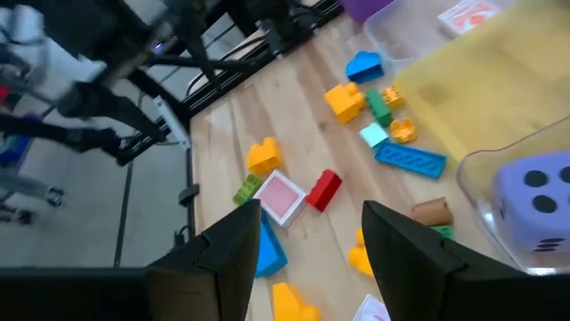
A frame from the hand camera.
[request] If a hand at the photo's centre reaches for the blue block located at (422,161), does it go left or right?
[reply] Right.
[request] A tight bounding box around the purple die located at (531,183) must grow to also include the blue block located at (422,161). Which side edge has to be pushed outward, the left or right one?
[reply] Left.
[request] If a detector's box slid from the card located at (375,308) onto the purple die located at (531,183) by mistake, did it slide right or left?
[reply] Right.
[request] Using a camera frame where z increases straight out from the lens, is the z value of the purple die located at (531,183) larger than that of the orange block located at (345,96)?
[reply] No.
